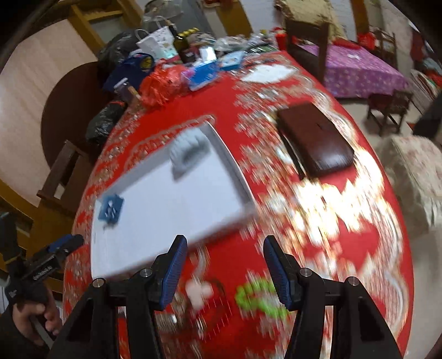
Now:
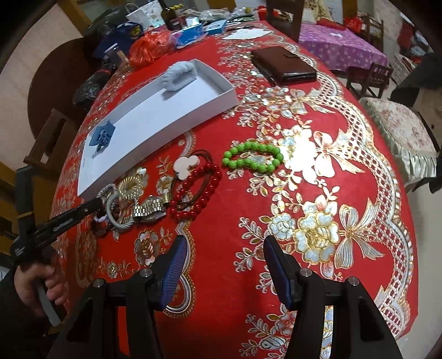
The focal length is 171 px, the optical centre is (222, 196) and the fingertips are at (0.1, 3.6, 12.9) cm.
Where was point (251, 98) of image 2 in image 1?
[275, 205]
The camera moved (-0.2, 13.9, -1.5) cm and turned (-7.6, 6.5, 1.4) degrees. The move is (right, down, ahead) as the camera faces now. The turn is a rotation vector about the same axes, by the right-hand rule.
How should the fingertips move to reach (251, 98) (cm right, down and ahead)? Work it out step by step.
In image 1: (275, 205)
Lens distortion: too large to triangulate
Estimated depth ≈ 24.2 cm
Right of the camera ≈ 4.8 cm
Down from the camera ≈ -15.9 cm
Offset = (right, down, depth) − fingertips = (4.8, -15.9, 24.2) − (0.1, 3.6, 12.9) = (4.7, -19.5, 11.3) cm
Would closing now pinch that exact spot? no
